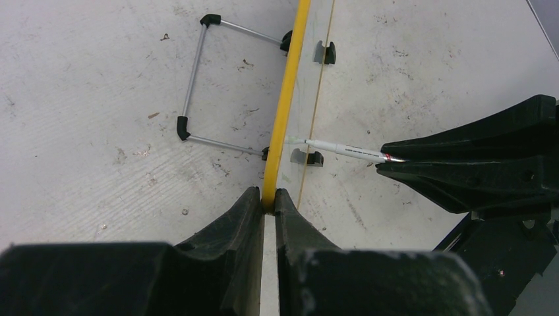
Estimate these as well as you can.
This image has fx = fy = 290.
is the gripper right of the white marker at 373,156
No
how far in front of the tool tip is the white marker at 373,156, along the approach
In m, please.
0.089 metres
